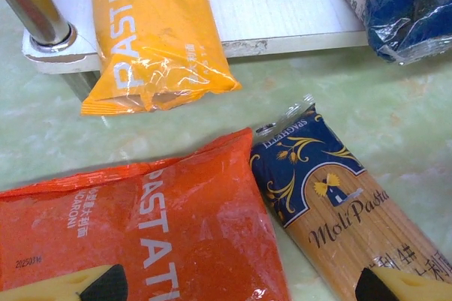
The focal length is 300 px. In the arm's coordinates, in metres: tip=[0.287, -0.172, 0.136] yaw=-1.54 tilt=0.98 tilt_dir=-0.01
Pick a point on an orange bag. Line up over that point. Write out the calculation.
Orange bag: pixel (185, 225)
Going straight down, the gripper lands at: (235, 284)
Offset right in the image ≈ -0.028 m
Offset up in the image ≈ 0.029 m
Image right, in the arm's axes = (cos(yaw), sin(yaw)) = (cos(-1.54), sin(-1.54)) = (0.031, -1.000)
Image up, in the arm's axes = (-sin(yaw), cos(yaw)) = (1.000, 0.031)
Move = offset right × image right + offset up × image up = -0.028 × (0.031, -1.000) + 0.029 × (1.000, 0.031) = (0.028, 0.029) m
New position = tip + move = (0.287, -0.172) + (0.028, 0.029) = (0.315, -0.143) m
Distance to move = √(0.028² + 0.029²) = 0.040 m
Lined up to begin with (within 0.02 m)? 0.040 ≥ 0.02, so no
